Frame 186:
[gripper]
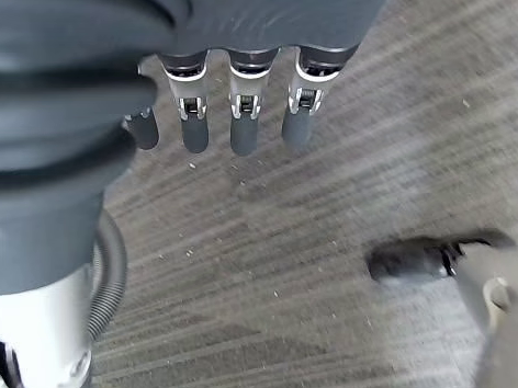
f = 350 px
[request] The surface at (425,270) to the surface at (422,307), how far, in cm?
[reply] approximately 6.2cm
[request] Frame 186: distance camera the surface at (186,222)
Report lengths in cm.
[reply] approximately 64.4cm
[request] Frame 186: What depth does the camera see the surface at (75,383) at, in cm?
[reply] approximately 7.0cm
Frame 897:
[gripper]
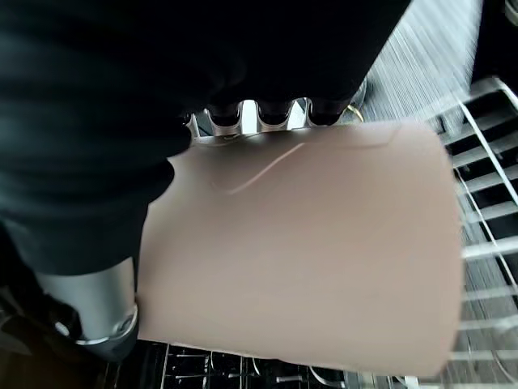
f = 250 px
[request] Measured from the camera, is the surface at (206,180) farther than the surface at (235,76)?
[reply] yes
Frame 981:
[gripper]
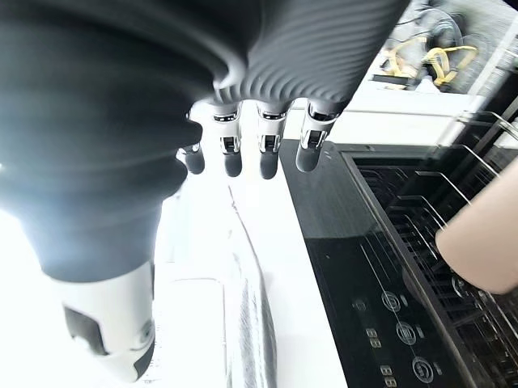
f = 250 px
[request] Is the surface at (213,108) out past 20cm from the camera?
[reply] no
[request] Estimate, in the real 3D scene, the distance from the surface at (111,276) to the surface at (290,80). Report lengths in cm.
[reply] approximately 6.8cm
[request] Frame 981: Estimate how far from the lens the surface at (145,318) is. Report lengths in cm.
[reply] approximately 7.1cm
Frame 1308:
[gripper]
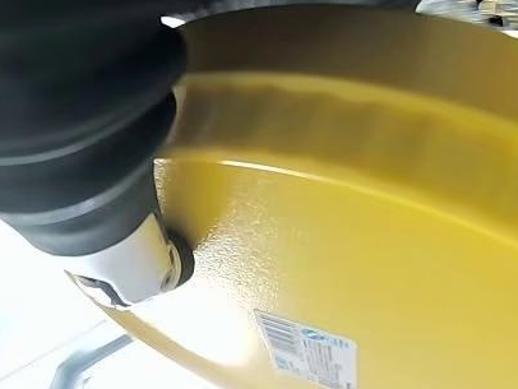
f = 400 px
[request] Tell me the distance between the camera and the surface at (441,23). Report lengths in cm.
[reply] approximately 7.5cm
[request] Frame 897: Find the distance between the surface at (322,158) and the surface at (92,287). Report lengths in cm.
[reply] approximately 8.3cm
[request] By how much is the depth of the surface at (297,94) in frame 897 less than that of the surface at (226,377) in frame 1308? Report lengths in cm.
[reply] 13.9cm
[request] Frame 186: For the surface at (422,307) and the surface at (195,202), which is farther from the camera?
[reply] the surface at (195,202)
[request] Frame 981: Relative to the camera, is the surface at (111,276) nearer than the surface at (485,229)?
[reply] yes
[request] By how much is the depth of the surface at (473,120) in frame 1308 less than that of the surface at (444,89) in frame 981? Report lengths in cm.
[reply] 78.4cm
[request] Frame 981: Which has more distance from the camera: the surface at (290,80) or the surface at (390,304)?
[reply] the surface at (390,304)
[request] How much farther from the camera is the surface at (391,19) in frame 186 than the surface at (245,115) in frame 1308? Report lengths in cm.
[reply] 46.8cm
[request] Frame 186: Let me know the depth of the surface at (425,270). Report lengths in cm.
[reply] approximately 52.8cm
